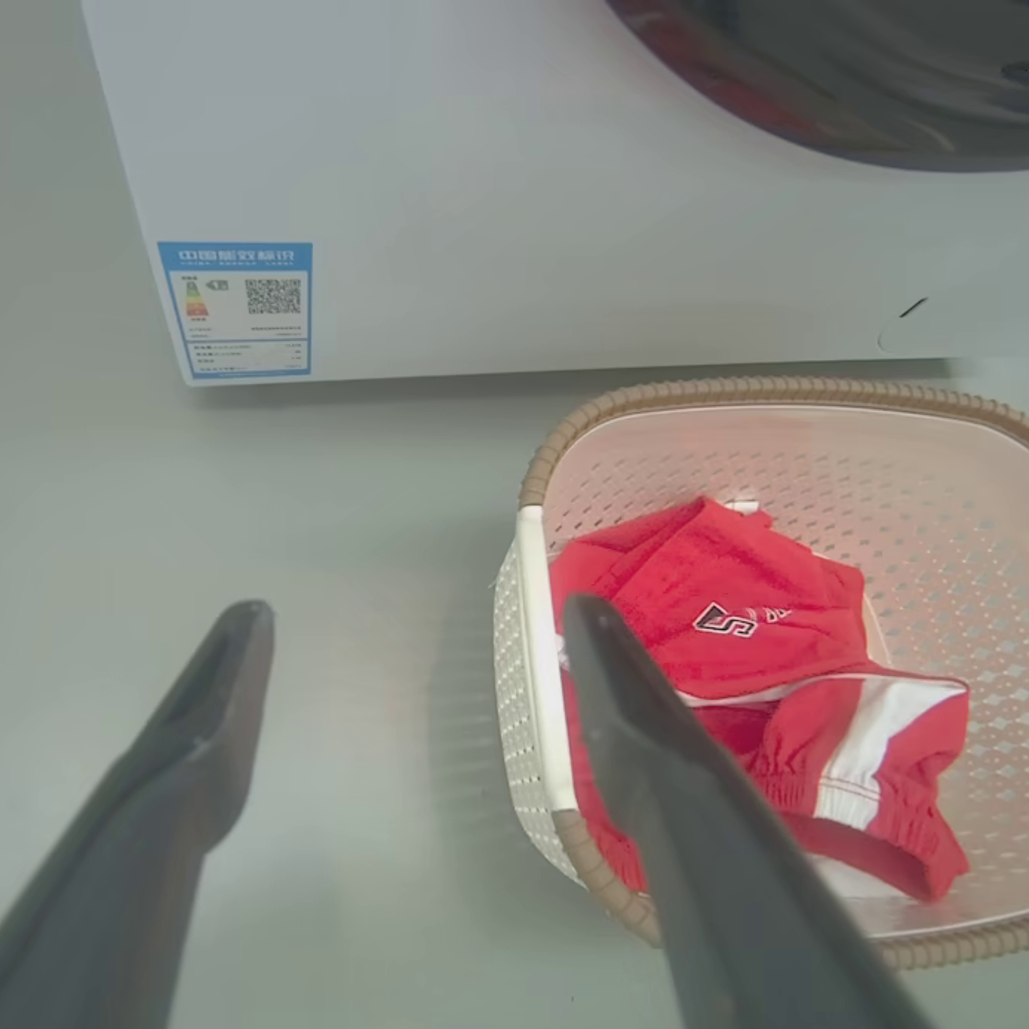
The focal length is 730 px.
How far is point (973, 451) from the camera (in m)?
0.354
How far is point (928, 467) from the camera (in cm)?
36.7
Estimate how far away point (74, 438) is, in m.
0.428
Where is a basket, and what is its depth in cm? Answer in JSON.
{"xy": [909, 476], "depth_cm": 37.4}
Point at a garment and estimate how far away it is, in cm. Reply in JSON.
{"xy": [842, 728], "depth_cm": 31.3}
